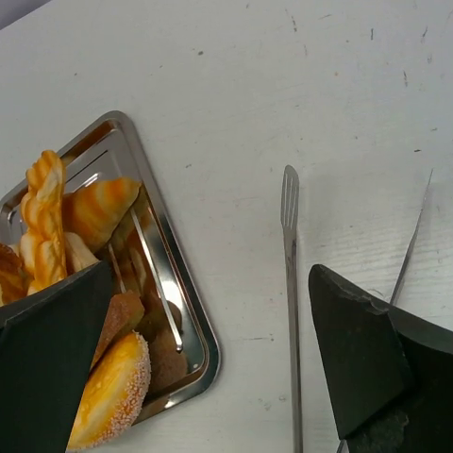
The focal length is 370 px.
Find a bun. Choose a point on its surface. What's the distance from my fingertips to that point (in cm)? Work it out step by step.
Where the fingertips would meet: at (209, 273), depth ~ 14.9 cm
Bun: at (95, 208), depth ~ 40.2 cm
Forward = object depth - fingertip depth = 40.2 - 14.9 = 25.3 cm
Right of the fingertips ~ -13.5 cm
Down from the fingertips ~ -4.3 cm
Distance = sqrt(forward**2 + right**2 + down**2) = sqrt(25.3**2 + (-13.5)**2 + (-4.3)**2) = 29.0 cm
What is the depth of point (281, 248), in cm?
33.9
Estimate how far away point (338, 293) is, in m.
0.114
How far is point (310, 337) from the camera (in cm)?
31.1
